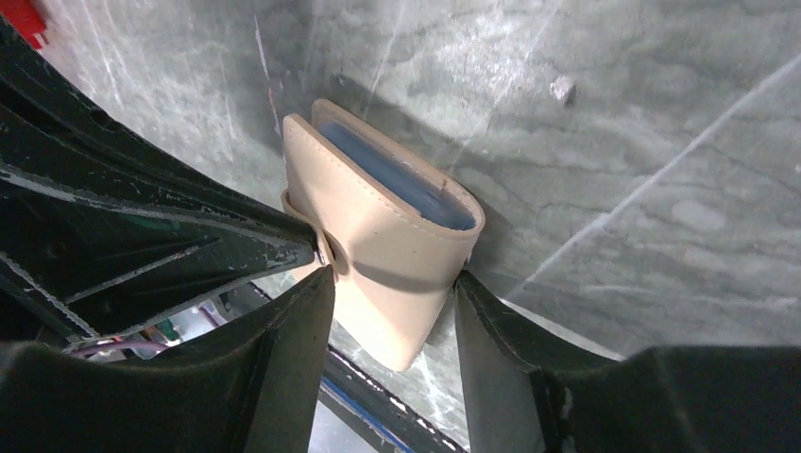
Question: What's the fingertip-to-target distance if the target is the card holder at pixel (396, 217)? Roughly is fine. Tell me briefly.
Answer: The distance from the fingertips to the card holder at pixel (396, 217) is 3 cm.

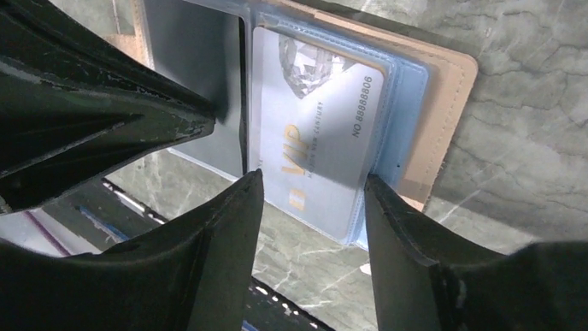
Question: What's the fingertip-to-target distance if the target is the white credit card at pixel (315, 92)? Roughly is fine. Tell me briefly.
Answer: The distance from the fingertips to the white credit card at pixel (315, 92) is 4 cm.

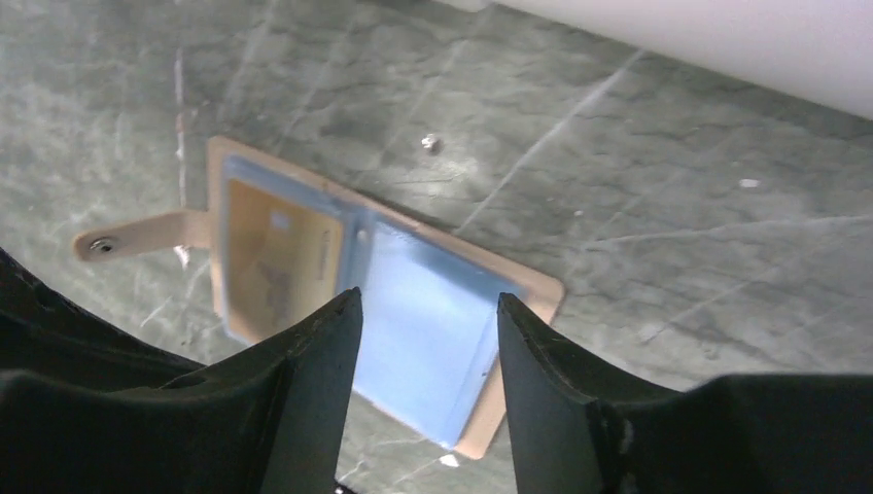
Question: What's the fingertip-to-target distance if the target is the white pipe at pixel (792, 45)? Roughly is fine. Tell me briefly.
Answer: The distance from the fingertips to the white pipe at pixel (792, 45) is 11 cm.

